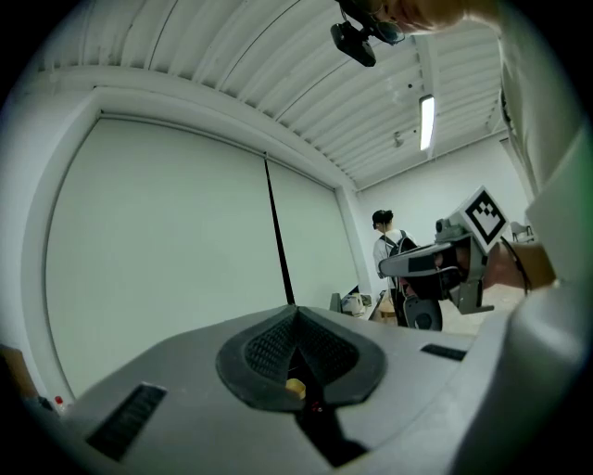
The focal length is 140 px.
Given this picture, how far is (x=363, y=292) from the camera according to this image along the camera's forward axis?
2.424 m

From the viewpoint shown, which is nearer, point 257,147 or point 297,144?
point 257,147

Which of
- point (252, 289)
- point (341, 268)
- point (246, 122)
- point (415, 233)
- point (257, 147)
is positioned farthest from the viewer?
point (415, 233)

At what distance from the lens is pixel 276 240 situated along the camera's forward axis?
1.341 metres

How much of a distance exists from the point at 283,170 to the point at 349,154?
1.485 m

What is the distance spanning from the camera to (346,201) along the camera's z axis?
272.4 centimetres

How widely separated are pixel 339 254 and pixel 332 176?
144.3 cm

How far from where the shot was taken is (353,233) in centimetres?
261.2

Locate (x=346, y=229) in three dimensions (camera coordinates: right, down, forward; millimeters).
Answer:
(1008, -159, 2694)

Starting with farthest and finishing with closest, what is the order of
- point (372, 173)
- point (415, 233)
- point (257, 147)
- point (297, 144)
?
point (372, 173)
point (415, 233)
point (297, 144)
point (257, 147)

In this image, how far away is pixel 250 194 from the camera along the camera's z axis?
1.264m

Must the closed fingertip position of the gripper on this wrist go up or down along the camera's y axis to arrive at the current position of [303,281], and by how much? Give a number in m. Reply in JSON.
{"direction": "down", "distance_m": 0.406}

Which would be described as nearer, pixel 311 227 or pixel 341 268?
pixel 311 227

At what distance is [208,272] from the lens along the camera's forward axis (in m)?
0.814

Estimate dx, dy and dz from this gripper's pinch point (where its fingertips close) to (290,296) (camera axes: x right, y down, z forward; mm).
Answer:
(-65, 498, 1137)

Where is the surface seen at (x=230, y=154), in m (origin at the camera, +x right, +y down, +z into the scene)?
(-0.664, -0.834, 1.204)

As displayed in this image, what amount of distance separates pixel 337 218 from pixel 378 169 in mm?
1844

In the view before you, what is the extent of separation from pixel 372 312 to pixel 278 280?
1.587 metres

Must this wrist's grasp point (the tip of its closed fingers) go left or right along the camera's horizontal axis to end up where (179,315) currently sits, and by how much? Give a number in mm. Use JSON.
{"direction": "left", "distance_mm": 683}

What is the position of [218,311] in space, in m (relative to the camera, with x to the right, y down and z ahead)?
(-0.509, 0.480, 0.778)

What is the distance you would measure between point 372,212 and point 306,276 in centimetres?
282.8

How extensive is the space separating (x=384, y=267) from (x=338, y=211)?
2719mm

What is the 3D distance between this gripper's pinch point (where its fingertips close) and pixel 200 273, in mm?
927

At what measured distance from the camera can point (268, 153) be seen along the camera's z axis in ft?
5.167

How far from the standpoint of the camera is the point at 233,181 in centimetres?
115.3

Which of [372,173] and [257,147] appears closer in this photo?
[257,147]

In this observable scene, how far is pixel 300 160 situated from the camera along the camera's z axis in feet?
6.042
